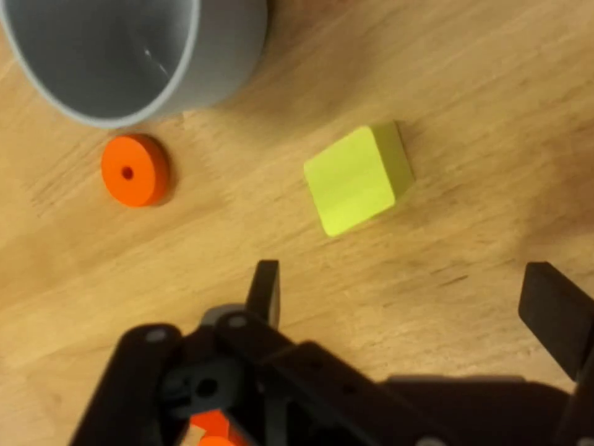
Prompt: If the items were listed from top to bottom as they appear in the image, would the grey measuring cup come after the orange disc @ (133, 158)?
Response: No

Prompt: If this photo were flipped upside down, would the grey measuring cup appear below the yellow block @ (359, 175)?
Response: Yes

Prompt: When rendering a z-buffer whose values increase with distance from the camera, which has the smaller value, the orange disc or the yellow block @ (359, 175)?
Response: The yellow block

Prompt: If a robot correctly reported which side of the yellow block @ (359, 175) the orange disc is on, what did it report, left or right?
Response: Left

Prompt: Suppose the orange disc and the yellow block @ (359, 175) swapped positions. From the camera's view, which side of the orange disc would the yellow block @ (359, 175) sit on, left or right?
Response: Left

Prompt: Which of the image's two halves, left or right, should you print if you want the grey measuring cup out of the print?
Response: Right

